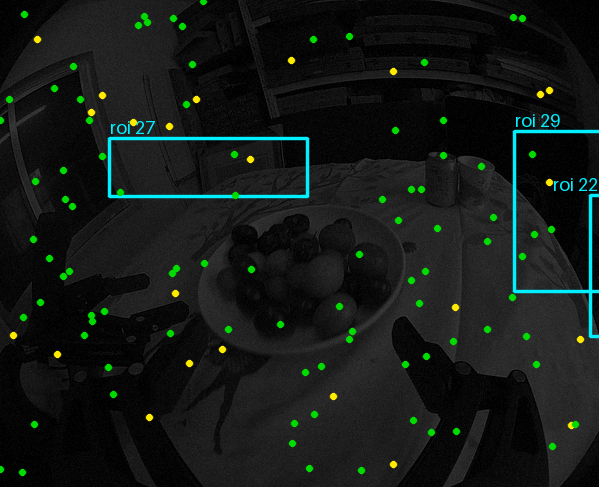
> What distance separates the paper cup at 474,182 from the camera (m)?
0.294
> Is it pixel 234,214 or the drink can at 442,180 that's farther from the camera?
pixel 234,214
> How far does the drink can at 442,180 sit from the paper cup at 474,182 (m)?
0.061
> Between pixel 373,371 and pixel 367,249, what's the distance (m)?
0.127
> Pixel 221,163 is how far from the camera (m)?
1.346
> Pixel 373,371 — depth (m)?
0.181
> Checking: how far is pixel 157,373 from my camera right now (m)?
0.065
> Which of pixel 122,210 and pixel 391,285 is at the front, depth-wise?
pixel 391,285
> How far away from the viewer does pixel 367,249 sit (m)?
0.244
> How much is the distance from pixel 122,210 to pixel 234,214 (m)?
1.130
